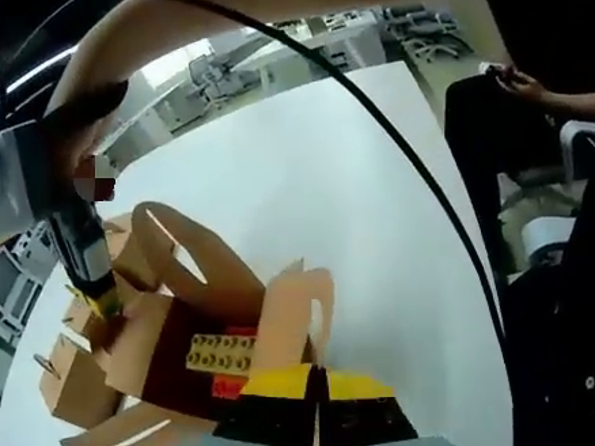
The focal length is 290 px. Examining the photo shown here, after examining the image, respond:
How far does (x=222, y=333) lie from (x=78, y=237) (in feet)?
0.49

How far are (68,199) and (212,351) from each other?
0.500ft

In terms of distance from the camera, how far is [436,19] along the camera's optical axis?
2.45 metres

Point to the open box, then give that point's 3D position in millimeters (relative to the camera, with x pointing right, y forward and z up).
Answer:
(178, 341), at (-100, 210, -98)

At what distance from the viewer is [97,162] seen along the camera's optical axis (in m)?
0.18

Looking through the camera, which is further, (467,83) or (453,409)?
(467,83)

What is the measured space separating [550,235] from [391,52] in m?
3.84

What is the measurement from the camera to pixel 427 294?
0.23 m

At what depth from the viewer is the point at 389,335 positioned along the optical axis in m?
0.21

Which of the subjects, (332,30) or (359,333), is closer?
(359,333)

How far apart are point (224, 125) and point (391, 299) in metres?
0.75

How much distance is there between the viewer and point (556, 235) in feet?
1.01

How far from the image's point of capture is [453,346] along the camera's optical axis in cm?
18.4

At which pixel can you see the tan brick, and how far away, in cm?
(219,352), 19.8 cm

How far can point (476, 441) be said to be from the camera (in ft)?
0.41

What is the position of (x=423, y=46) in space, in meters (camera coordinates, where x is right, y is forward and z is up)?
(1.484, 2.754, 2.155)

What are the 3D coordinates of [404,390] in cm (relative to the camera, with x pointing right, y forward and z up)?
(7.9, 17.7, -12.5)

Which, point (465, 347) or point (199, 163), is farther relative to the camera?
point (199, 163)

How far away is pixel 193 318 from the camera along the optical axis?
0.23 meters
